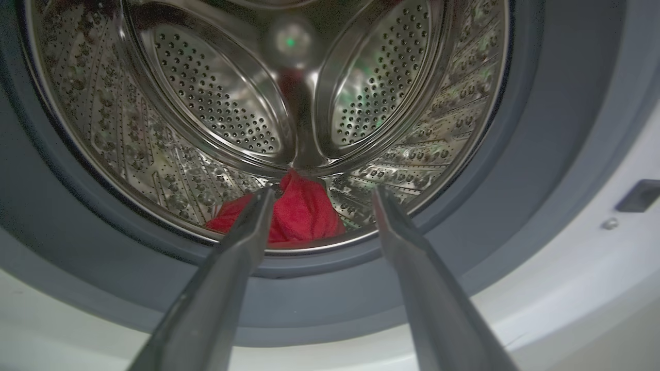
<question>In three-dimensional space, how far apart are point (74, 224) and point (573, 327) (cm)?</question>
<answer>37.1 centimeters</answer>
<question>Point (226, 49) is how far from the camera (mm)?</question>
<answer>419 millimeters</answer>
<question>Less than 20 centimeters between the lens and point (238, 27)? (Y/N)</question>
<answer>N</answer>
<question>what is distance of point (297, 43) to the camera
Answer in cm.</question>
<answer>42.2 centimeters</answer>
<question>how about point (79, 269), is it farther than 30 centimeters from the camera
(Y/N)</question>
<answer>N</answer>
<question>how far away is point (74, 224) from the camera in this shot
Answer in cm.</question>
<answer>16.4 centimeters</answer>
